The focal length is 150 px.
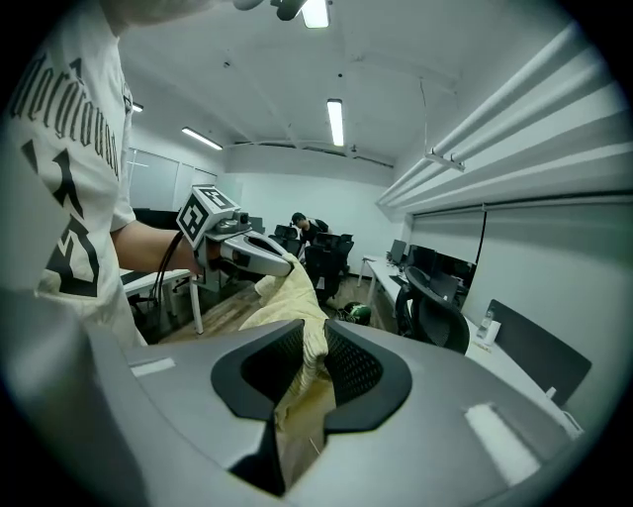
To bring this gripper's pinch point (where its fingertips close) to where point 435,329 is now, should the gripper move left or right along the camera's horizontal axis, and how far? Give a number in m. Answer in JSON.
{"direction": "right", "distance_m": 0.306}

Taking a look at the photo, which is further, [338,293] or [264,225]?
[264,225]

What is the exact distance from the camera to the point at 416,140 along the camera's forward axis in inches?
86.92

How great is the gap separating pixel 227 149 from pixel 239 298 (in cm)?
501.4

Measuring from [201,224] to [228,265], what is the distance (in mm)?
71

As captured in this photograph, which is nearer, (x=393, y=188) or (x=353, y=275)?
(x=393, y=188)

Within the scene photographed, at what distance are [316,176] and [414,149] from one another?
2.574 m

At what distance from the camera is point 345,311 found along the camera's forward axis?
202.2 centimetres

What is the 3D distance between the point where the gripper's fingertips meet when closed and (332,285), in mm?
1767

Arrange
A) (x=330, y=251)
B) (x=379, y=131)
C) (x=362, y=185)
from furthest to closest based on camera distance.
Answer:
(x=362, y=185)
(x=379, y=131)
(x=330, y=251)

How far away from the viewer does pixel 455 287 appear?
3.578 ft

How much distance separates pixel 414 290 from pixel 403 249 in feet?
7.378

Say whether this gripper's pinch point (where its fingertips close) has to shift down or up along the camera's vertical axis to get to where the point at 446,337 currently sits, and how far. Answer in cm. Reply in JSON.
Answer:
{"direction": "down", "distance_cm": 15.3}

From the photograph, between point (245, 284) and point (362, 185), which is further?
point (362, 185)

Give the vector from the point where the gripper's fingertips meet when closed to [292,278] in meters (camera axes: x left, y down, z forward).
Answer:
(0.032, -0.010, 0.110)

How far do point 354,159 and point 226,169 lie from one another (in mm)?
4186

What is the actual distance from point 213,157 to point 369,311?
5.779m

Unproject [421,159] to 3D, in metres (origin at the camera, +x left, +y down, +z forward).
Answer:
(-1.015, -0.883, 1.154)

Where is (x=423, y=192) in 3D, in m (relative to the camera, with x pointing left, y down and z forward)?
(-1.616, -0.880, 1.918)

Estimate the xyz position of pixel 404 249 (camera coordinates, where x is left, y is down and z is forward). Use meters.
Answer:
(-1.411, -0.017, 2.252)

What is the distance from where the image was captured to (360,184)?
3826 millimetres

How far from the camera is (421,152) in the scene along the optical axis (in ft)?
6.788

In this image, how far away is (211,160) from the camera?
3.657m

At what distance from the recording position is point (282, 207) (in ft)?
13.630

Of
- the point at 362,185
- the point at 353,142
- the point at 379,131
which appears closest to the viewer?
the point at 379,131

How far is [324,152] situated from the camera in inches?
152.33

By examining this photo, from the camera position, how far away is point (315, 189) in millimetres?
3993
